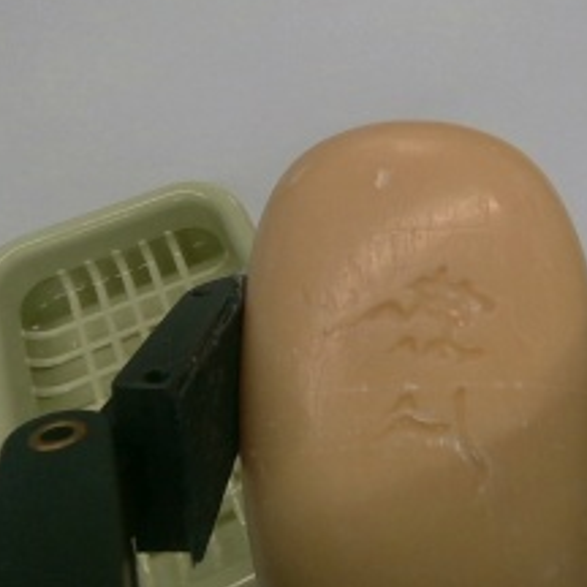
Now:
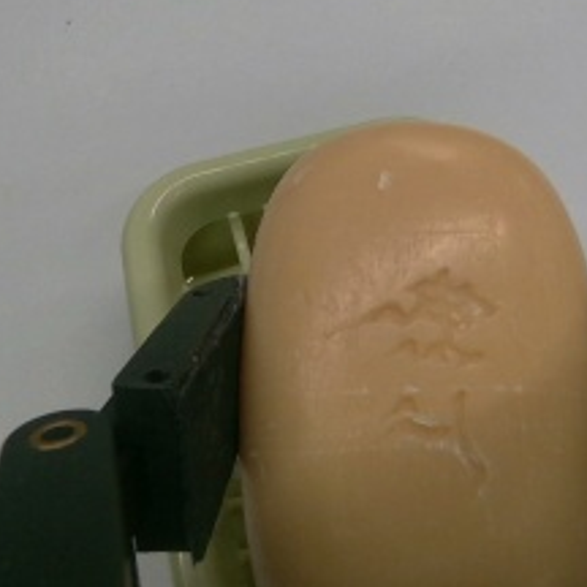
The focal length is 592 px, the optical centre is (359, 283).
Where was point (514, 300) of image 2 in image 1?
moved
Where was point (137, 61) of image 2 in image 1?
out of view
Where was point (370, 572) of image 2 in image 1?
moved
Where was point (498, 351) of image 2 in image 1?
moved
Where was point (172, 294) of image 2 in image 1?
[3, 342]
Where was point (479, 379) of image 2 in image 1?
moved
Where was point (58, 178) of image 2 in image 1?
out of view
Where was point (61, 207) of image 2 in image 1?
out of view
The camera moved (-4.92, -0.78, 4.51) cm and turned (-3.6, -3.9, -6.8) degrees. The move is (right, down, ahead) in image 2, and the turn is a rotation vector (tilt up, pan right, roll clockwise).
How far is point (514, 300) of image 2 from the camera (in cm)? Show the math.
In image 1: it moved, so can't triangulate
Estimated depth ≈ 8.2 cm
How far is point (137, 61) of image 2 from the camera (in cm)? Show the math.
In image 1: out of view, so can't triangulate
Estimated depth ≈ 19.4 cm
